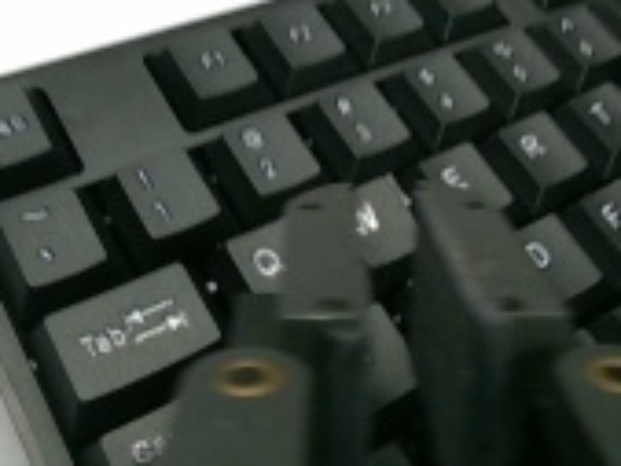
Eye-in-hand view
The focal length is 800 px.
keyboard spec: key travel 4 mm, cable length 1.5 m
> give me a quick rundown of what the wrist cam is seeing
A dark keyboard with light lettering fills most of the view, tilted at an angle. Two dark gripper fingers reach in from the bottom and cover some of the letter keys. A bright white area shows in the top left corner.
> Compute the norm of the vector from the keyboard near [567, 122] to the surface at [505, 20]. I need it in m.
~0.028 meters
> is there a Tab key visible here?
Yes, the Tab key is visible on the left side.
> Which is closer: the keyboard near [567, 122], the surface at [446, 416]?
The surface at [446, 416]
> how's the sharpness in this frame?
Soft and blurry, low resolution
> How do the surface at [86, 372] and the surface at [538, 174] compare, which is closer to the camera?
The surface at [86, 372]
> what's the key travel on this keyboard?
4 mm
